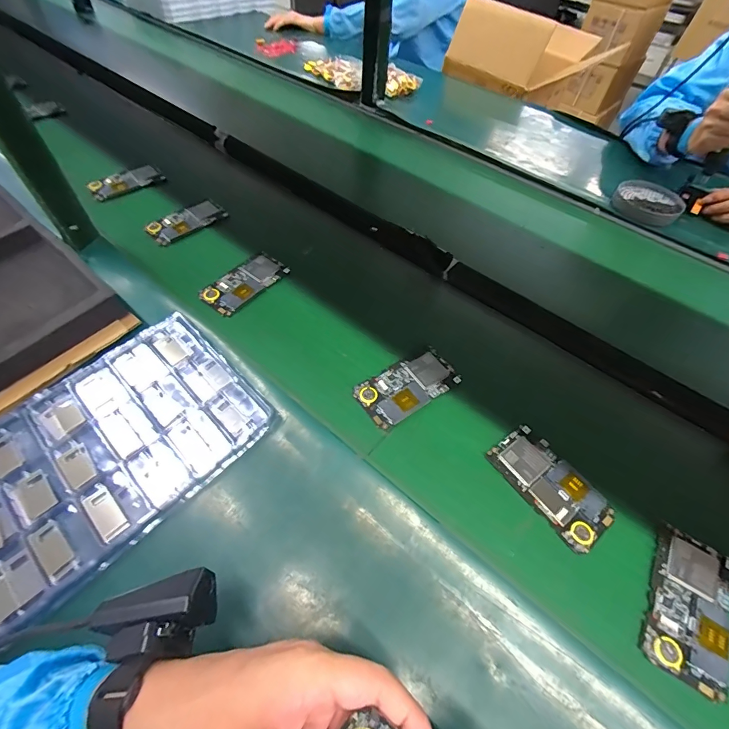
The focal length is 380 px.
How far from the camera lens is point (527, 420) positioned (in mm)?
641

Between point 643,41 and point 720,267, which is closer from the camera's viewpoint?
point 720,267

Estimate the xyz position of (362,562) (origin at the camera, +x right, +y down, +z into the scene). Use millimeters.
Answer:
(-2, 183, 349)

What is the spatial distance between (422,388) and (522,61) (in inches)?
45.68

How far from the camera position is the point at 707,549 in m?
0.37

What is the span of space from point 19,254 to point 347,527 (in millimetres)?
617

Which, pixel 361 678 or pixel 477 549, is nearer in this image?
pixel 361 678

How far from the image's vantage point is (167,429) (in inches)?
15.95

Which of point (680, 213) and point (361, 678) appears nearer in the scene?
point (361, 678)

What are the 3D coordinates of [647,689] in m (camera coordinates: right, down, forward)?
(0.227, 0.261, 0.303)

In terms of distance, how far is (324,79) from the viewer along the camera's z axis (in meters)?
0.95

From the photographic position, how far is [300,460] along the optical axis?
1.308ft

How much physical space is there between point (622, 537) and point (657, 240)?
51.7 cm

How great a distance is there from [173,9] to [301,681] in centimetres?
160.9

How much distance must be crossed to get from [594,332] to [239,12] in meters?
1.53

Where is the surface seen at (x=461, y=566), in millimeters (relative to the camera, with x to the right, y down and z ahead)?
(88, 184, 344)

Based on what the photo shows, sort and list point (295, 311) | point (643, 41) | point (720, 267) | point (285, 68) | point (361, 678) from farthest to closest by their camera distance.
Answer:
point (643, 41) → point (285, 68) → point (720, 267) → point (295, 311) → point (361, 678)

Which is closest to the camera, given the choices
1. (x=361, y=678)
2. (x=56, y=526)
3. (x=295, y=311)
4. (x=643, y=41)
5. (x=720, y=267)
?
(x=361, y=678)

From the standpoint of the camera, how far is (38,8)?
1565mm

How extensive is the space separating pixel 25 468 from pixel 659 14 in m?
2.99

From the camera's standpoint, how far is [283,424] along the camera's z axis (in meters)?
0.42

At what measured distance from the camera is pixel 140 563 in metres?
0.35

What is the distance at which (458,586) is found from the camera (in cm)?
33.8
